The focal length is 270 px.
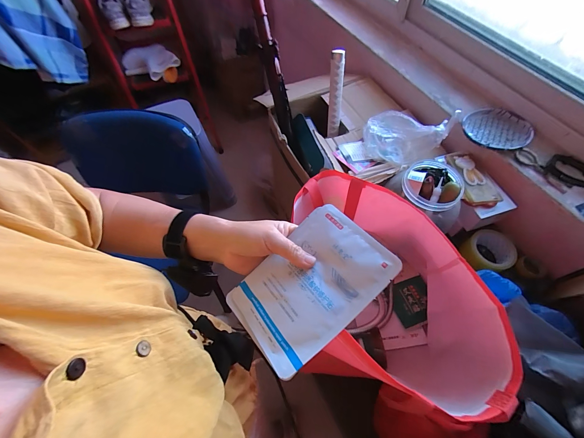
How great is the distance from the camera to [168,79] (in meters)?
1.46

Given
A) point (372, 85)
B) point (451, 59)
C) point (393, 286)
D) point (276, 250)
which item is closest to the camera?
point (276, 250)

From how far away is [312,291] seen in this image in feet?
0.98

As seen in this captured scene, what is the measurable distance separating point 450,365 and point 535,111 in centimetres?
62.1

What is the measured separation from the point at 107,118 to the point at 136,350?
1.00 m

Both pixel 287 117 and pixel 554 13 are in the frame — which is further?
pixel 554 13

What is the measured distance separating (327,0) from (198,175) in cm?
83.7

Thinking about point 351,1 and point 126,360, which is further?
point 351,1

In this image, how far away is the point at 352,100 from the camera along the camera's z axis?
0.89 meters

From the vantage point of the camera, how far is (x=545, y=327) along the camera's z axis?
44.1cm

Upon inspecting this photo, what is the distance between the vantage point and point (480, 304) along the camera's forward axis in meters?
0.42

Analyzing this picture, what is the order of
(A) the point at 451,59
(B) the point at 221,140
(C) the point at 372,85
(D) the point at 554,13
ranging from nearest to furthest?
1. (A) the point at 451,59
2. (C) the point at 372,85
3. (D) the point at 554,13
4. (B) the point at 221,140

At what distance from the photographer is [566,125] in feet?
1.97

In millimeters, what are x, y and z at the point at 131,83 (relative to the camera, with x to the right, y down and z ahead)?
(-889, -751, 1501)

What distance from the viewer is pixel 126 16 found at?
1290 millimetres

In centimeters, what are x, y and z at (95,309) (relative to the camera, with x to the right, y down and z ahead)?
(-14.9, 6.8, 20.6)

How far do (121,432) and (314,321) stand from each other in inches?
6.89

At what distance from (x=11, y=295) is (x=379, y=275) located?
0.29 metres

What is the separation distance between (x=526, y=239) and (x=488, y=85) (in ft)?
1.32

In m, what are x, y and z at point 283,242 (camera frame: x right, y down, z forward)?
(-0.009, 0.027, 0.307)

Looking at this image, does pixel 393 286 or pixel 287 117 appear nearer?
pixel 393 286

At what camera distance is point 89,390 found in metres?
0.18

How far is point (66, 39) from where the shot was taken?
1.23 m
